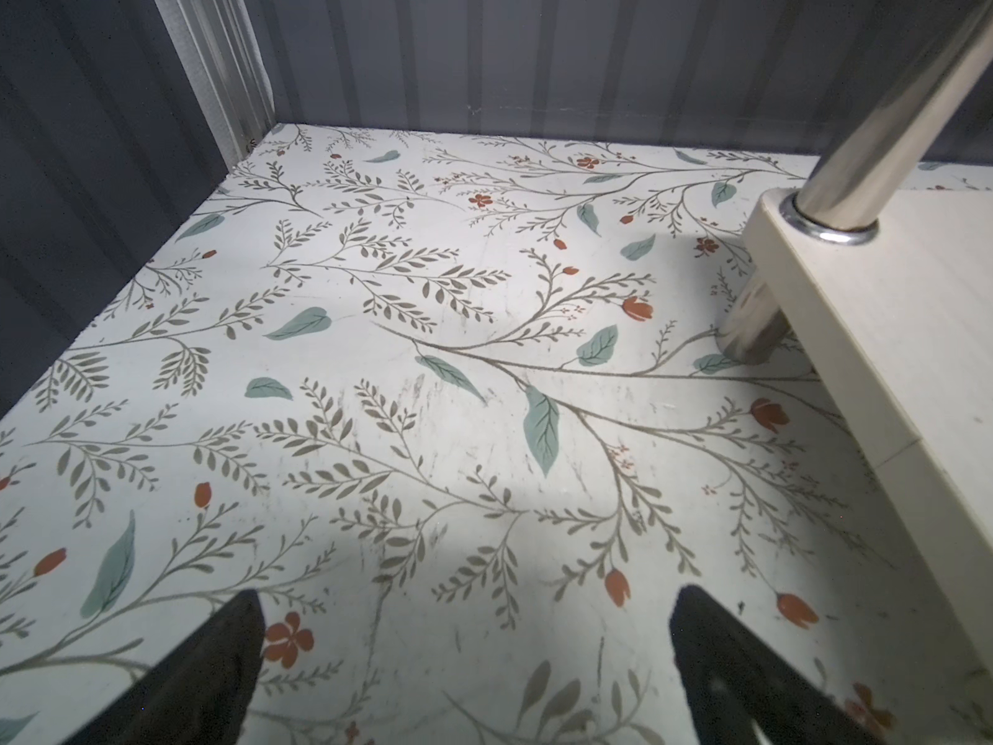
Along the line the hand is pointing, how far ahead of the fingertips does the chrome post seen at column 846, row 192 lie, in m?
0.086 metres
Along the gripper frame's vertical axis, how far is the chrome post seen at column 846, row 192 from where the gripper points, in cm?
up 7.5 centimetres
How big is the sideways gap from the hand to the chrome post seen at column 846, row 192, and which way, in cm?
right 12.7 centimetres
